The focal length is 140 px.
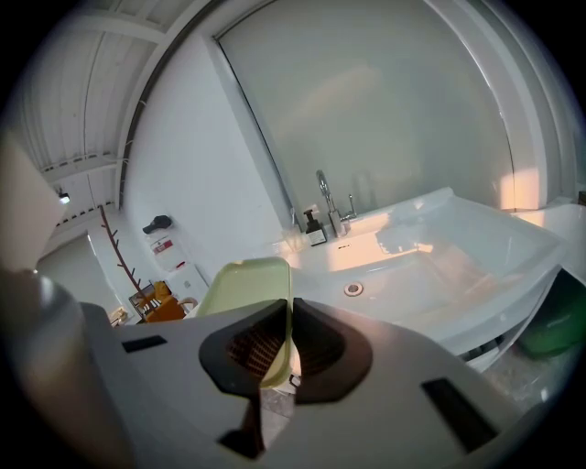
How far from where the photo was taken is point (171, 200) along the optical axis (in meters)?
0.931

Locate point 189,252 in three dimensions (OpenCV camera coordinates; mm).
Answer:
(-956, 186, 1094)

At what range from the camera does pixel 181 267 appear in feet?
3.448

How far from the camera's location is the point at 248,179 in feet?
2.073

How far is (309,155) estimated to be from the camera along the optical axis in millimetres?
633

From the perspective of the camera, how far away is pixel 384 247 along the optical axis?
0.439 m

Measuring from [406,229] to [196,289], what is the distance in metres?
1.553

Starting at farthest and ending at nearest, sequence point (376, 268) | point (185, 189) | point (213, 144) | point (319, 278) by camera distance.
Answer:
1. point (185, 189)
2. point (213, 144)
3. point (319, 278)
4. point (376, 268)

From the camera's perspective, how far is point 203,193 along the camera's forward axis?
30.22 inches

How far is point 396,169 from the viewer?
52.1 cm

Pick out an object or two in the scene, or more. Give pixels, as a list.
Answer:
- dish (244, 284)

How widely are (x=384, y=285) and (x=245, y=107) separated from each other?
1076 mm

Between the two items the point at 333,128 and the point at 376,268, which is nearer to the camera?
the point at 376,268

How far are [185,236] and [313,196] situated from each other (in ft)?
3.694

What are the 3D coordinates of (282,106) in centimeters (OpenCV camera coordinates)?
(-5.9, -65.3, 57.2)

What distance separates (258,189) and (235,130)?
0.320 meters

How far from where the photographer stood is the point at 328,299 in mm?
449

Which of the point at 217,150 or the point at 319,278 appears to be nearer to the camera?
the point at 319,278
